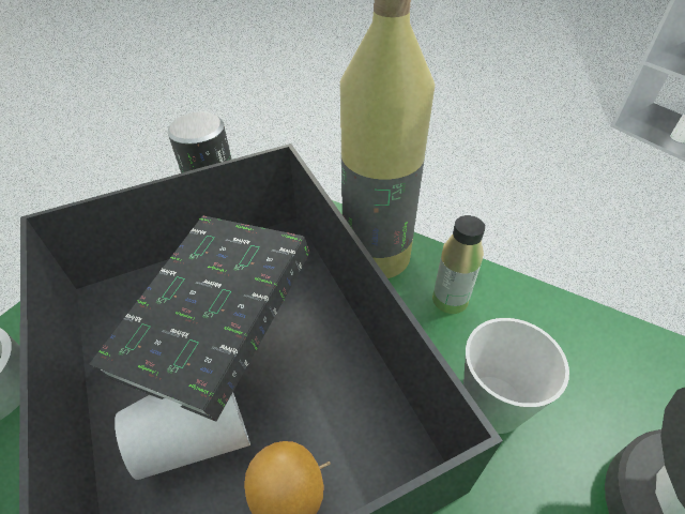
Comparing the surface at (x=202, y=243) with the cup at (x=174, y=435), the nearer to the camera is the cup at (x=174, y=435).
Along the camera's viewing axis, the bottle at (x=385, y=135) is 0.414 meters out.
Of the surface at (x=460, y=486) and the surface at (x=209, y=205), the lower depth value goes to the surface at (x=460, y=486).
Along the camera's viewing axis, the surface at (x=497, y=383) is 0.465 meters out.
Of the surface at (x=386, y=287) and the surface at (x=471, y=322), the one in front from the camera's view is the surface at (x=386, y=287).
